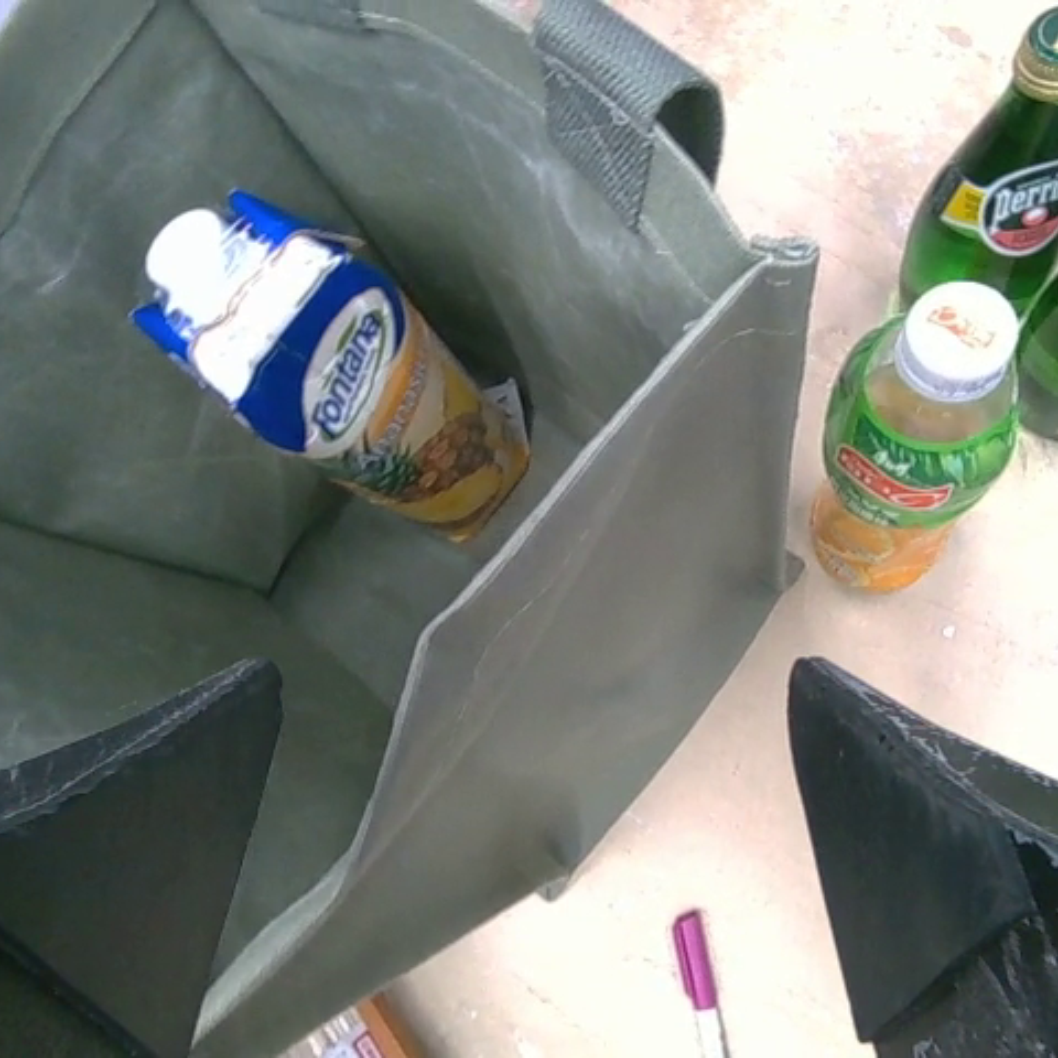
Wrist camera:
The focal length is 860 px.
I'm curious how wide the pineapple-print beverage carton at pixel <307, 340> is. In inches, please. Return JSON.

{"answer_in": 2.9}

Straight-line distance, the pineapple-print beverage carton at pixel <307, 340> to the plastic orange-drink bottle at pixel <918, 424>, in inches? Return JSON.

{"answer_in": 7.8}

